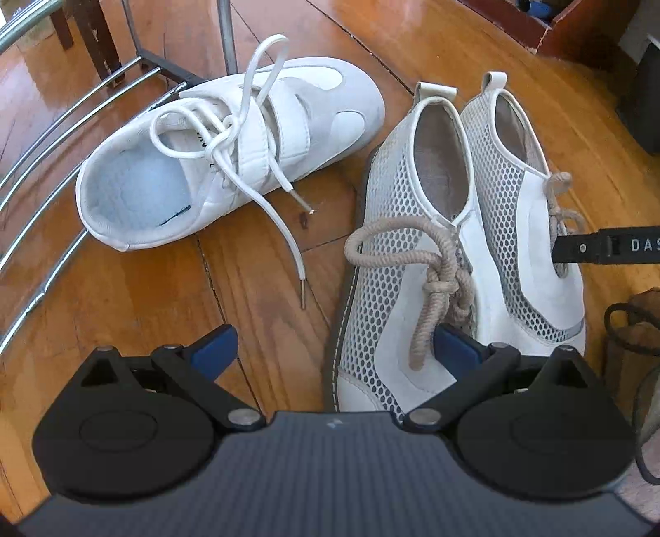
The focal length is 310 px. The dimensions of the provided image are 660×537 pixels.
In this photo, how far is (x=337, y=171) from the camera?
0.836 feet

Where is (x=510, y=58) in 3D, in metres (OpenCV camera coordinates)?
(0.323, -0.378, 0.391)

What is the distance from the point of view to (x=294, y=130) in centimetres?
18.5

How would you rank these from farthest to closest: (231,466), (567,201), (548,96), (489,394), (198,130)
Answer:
(548,96) → (567,201) → (198,130) → (489,394) → (231,466)

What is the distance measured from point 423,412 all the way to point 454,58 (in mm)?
484

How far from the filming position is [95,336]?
0.186 m

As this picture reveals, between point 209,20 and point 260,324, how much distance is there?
1.725 ft

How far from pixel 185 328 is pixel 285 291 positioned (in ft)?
0.250

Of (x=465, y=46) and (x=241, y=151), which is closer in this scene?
(x=241, y=151)

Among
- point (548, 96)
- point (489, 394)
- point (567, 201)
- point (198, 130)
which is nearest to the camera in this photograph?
point (489, 394)

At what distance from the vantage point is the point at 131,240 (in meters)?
0.177

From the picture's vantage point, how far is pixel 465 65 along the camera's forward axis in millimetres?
353

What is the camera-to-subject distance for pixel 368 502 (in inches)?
1.56

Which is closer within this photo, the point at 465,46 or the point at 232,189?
the point at 232,189

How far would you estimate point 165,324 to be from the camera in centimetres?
19.6

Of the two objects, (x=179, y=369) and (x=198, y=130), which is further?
(x=198, y=130)

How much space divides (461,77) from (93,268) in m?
0.478

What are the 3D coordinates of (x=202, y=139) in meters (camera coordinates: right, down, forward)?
(-0.076, -0.076, 0.160)

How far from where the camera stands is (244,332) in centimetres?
20.0

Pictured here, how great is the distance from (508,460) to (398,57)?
0.440m

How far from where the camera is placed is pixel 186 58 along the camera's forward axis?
0.322m

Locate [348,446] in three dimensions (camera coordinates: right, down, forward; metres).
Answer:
(0.003, 0.035, 0.053)

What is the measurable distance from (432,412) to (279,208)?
0.202 metres
